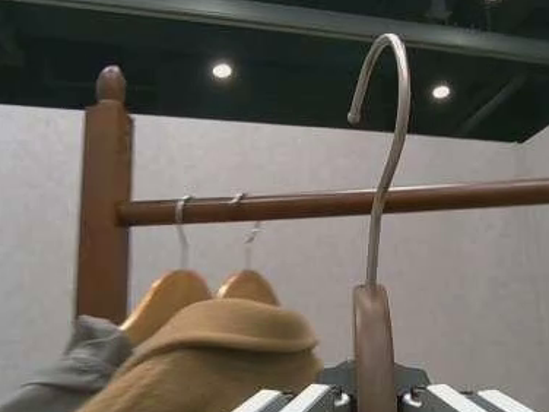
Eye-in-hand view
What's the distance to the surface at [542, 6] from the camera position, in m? 3.865
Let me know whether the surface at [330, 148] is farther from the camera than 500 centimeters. no
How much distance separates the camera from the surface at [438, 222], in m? 2.230
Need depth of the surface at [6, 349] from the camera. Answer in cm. 190.6
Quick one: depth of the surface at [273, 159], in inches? 87.6
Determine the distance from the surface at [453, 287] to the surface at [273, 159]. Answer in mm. 865
